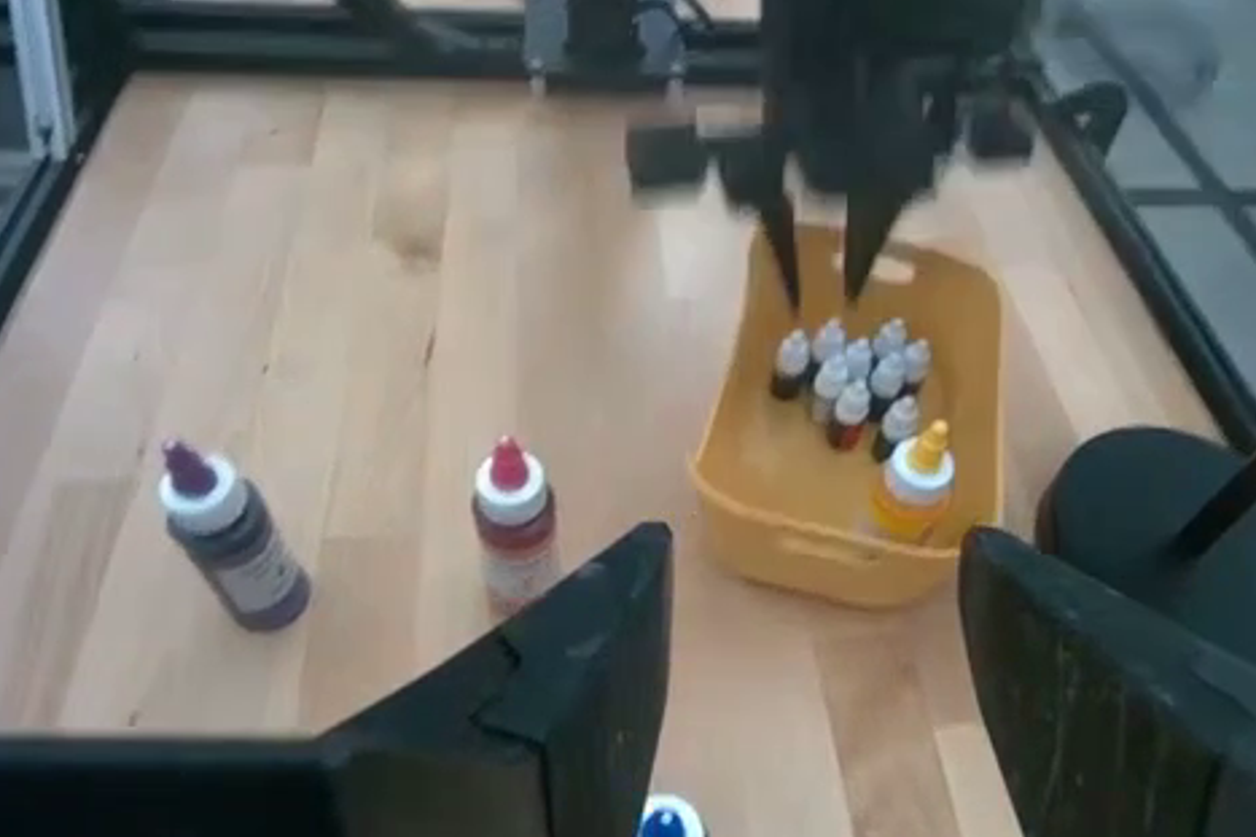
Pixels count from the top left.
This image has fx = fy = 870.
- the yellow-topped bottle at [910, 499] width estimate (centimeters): 3
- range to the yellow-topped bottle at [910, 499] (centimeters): 38
